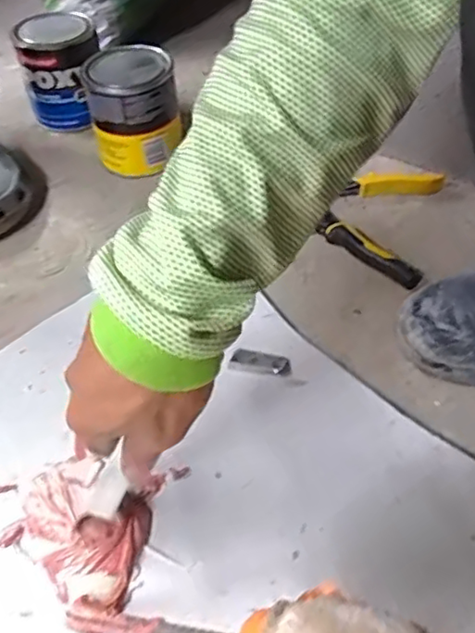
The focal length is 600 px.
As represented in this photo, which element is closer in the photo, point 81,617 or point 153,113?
point 81,617

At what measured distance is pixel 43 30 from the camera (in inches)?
27.99

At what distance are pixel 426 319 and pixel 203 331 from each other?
29.1cm

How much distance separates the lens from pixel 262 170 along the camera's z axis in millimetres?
280

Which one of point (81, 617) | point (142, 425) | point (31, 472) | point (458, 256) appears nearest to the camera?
point (142, 425)

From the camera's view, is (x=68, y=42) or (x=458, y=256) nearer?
(x=458, y=256)

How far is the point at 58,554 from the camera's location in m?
0.461

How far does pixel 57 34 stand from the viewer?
0.709 m

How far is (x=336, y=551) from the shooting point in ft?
1.490

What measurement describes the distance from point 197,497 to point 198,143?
0.290 meters

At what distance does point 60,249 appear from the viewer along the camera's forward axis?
2.148ft

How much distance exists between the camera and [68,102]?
0.748 m

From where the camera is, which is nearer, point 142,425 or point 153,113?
point 142,425

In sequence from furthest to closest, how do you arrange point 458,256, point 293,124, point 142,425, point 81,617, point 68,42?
point 68,42 > point 458,256 > point 81,617 > point 142,425 > point 293,124

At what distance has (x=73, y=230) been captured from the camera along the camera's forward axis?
672 mm

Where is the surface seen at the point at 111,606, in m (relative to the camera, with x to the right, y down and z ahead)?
(-0.080, 0.181, 0.438)

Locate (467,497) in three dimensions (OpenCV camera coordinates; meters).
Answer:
(0.171, 0.128, 0.470)

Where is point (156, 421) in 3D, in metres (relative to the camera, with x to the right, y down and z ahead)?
(-0.040, 0.049, 0.318)

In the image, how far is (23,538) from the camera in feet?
1.543

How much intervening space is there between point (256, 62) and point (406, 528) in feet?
1.136

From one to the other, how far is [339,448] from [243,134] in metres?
0.304

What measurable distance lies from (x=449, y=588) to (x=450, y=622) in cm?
2.0

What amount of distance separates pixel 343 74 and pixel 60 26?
0.566 m
